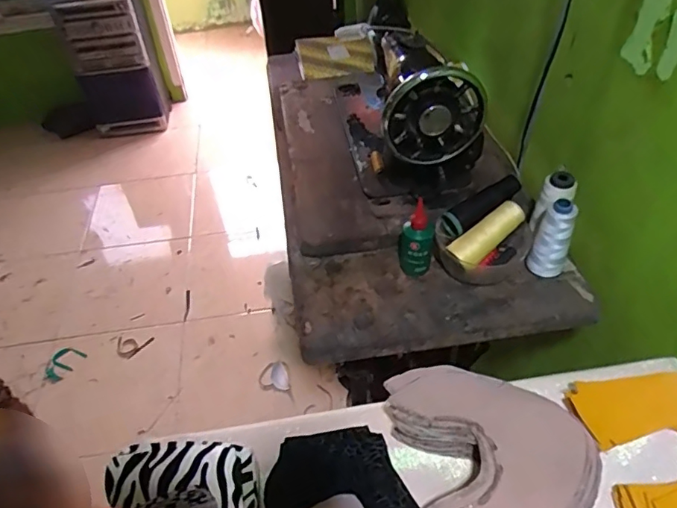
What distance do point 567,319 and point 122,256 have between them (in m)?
1.569

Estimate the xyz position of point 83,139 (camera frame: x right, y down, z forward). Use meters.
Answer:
(-1.129, -0.504, 2.269)

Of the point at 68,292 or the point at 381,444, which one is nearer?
the point at 381,444

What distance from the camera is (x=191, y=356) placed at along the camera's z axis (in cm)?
148.5

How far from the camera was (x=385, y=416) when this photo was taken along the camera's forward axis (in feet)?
1.899

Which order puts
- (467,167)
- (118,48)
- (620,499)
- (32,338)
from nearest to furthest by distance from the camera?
(620,499) → (467,167) → (32,338) → (118,48)

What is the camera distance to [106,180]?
84.30 inches

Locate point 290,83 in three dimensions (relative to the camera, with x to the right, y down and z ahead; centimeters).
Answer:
(-9.9, -34.8, 106.4)

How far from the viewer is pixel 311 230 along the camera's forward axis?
763 mm

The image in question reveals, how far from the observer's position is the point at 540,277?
0.710 meters

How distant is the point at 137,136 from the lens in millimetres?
2293

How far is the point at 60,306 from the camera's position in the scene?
5.544ft

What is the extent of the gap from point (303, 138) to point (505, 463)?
65.1 centimetres

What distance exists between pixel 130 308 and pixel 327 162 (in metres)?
1.042

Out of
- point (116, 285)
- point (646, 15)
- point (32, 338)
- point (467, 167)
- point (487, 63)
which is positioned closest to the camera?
point (646, 15)

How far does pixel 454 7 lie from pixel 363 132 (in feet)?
1.134

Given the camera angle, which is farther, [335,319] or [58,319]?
[58,319]

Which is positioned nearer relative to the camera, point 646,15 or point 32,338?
point 646,15

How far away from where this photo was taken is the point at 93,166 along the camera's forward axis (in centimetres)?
213.3

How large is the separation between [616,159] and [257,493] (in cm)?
57.8

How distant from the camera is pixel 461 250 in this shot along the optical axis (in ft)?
2.241

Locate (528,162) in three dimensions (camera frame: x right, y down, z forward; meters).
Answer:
(0.303, -0.146, 0.843)

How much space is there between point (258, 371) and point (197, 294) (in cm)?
37.9
